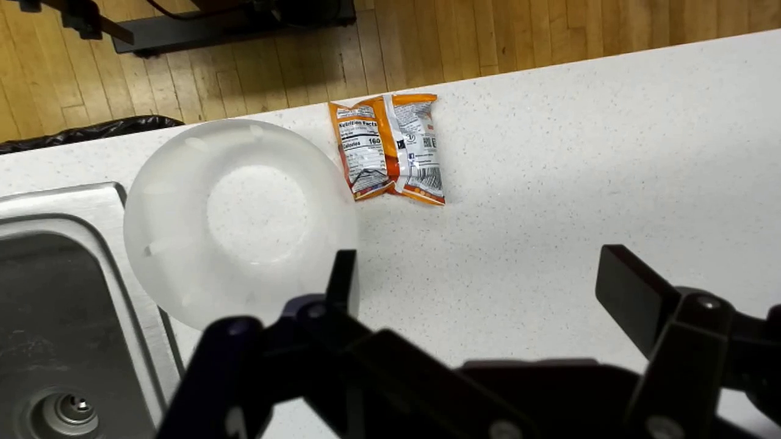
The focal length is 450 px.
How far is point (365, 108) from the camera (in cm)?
44.8
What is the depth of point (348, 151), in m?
0.440
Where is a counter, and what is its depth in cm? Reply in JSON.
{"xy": [550, 201], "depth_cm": 53.3}
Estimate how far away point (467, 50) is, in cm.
131.7
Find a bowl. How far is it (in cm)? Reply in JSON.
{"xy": [241, 214], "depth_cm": 47.2}
